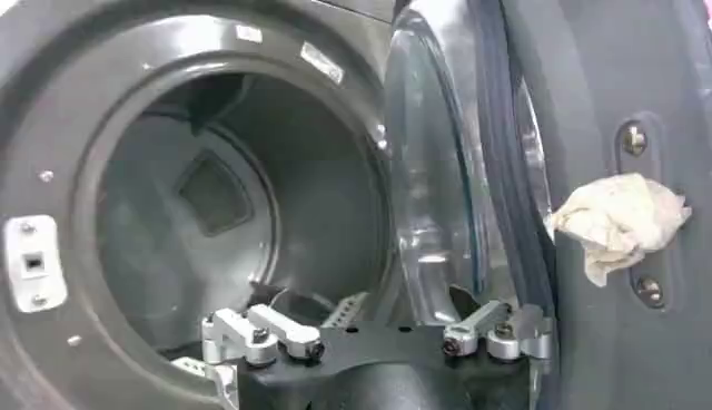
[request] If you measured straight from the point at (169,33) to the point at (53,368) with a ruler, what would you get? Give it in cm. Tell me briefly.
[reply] The distance of the point at (169,33) from the point at (53,368) is about 34.3 cm.
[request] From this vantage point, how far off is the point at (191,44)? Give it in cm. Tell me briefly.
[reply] In this image, the depth of the point at (191,44) is roughly 40.8 cm.
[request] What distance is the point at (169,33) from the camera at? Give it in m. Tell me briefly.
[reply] The point at (169,33) lies at roughly 0.394 m from the camera.
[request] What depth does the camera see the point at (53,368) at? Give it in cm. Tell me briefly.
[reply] Seen from the camera, the point at (53,368) lies at a depth of 32.4 cm.
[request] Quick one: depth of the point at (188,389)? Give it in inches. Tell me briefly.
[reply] From the viewpoint of this photo, the point at (188,389) is 15.0 in away.
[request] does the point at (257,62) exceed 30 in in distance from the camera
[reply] no
